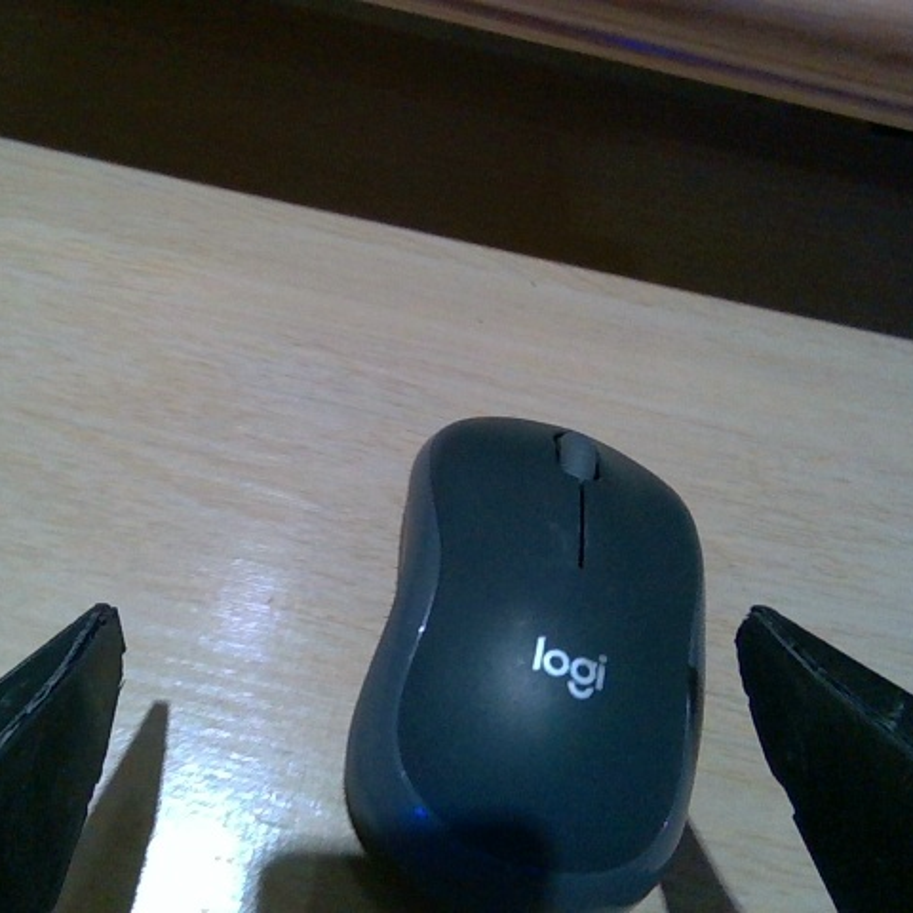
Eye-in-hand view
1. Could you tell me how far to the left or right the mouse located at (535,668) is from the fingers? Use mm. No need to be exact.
right 17 millimeters
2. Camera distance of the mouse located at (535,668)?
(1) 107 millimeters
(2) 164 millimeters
1
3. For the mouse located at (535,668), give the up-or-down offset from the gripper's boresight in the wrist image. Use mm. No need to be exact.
down 9 millimeters
